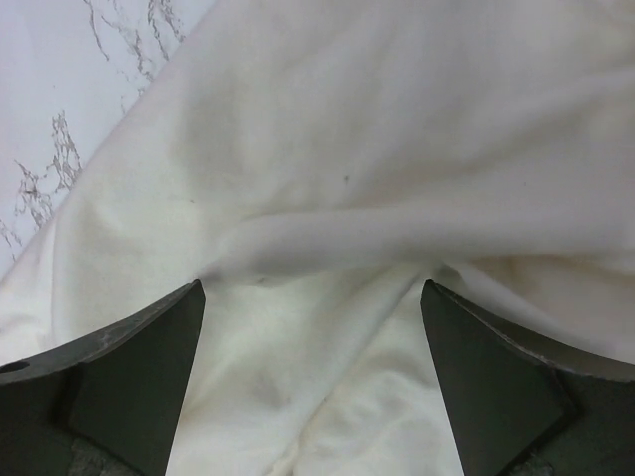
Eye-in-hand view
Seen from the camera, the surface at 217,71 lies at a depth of 17.2 centimetres.
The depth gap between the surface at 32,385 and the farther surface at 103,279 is 12.1 centimetres.
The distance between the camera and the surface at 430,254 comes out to 14.2 centimetres.
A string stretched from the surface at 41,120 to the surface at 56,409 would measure 22.3 centimetres.
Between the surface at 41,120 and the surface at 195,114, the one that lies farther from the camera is the surface at 41,120.
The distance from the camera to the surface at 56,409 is 6.6 centimetres.
